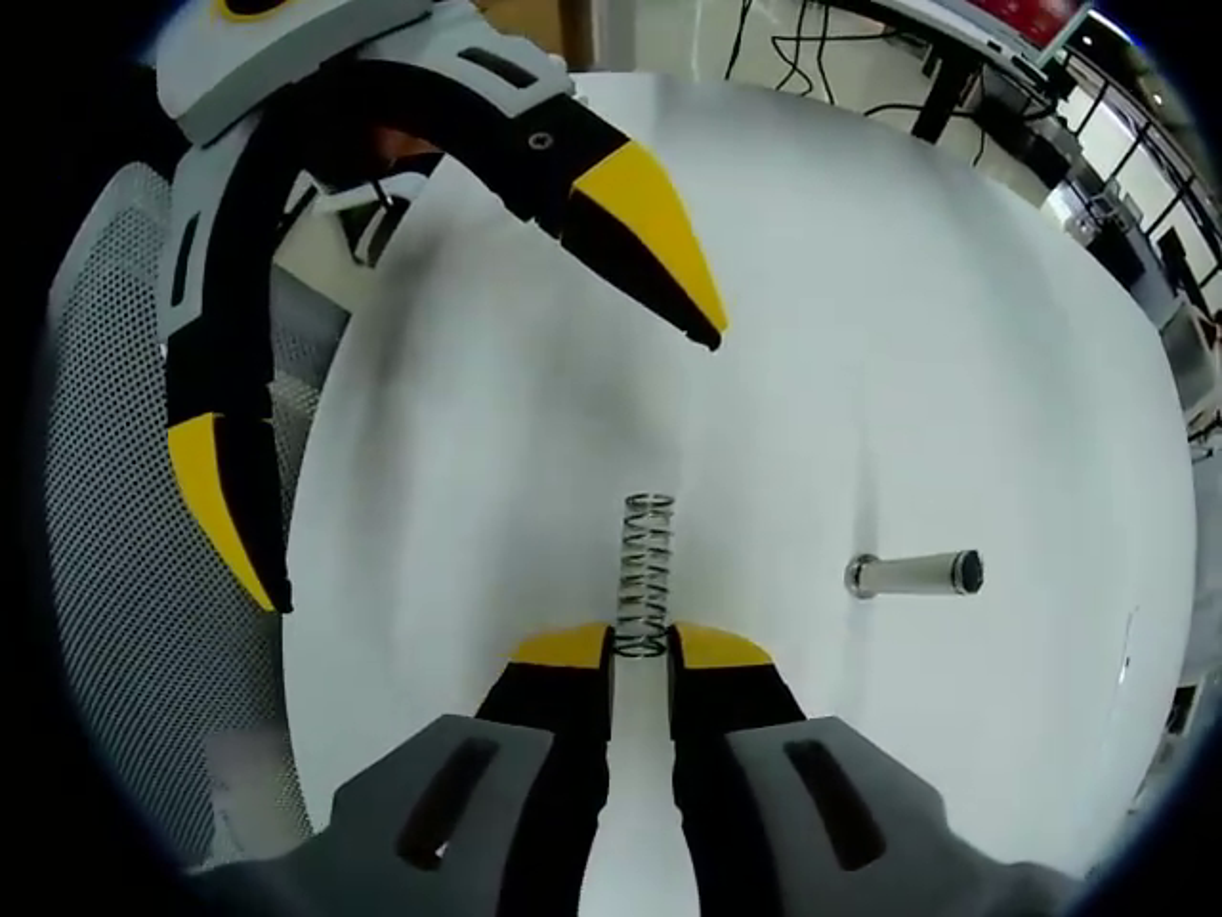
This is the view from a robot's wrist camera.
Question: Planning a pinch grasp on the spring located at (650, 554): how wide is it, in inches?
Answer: 0.6 inches

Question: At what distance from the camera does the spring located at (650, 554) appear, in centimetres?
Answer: 12.5 centimetres

